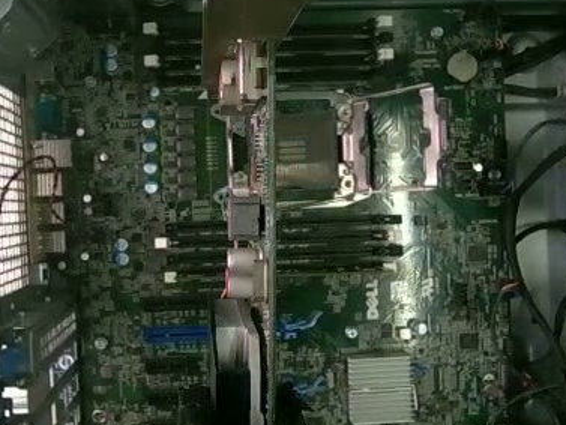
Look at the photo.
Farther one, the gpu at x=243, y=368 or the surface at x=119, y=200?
surface at x=119, y=200
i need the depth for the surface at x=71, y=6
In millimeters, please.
341
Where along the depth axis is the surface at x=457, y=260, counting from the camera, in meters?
0.404
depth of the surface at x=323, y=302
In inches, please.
15.5
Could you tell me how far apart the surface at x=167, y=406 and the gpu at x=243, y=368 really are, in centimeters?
27.0
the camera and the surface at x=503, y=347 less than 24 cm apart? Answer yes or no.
no
